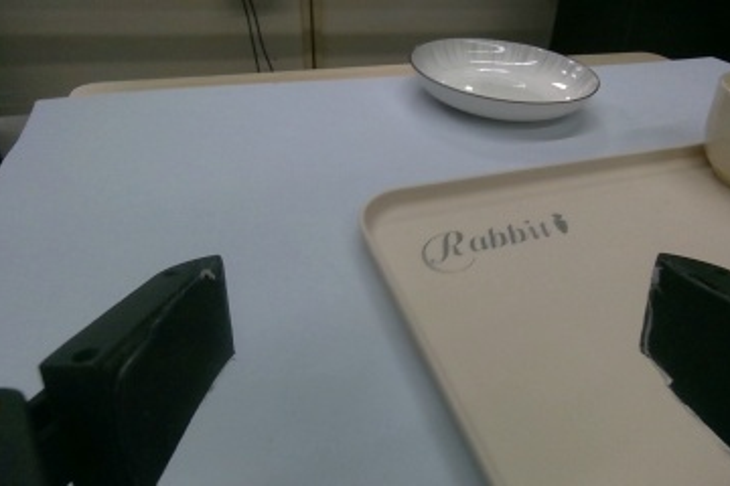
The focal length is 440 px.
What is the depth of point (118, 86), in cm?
52.0
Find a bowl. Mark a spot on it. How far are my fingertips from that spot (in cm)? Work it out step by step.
Where the fingertips would meet: pixel (429, 272), depth ≈ 11.4 cm
Bowl: pixel (509, 82), depth ≈ 46.4 cm
Ahead = object depth − fingertip depth = 46.4 − 11.4 = 35.0 cm
Right of the fingertips ≈ 11.5 cm
Down from the fingertips ≈ -17.8 cm
Distance = √(ahead² + right² + down²) = √(35.0² + 11.5² + (-17.8)²) = 40.9 cm
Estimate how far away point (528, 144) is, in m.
0.370
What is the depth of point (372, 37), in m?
1.521
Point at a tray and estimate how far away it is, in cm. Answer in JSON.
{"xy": [516, 254], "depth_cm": 25.3}
